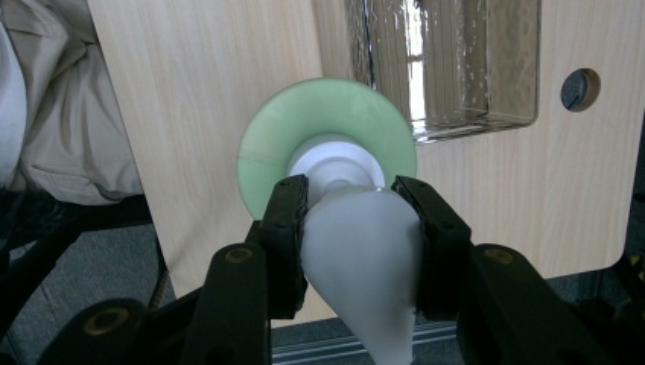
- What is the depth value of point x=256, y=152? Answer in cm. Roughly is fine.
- 16cm from the camera.
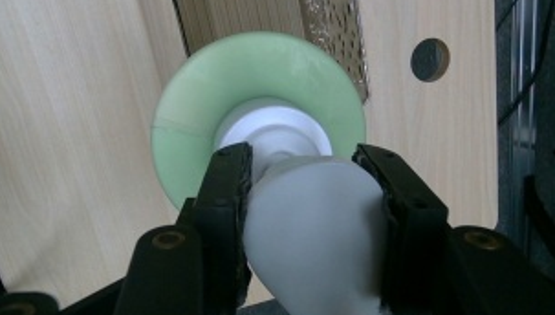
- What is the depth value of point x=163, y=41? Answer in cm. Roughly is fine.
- 39cm from the camera.
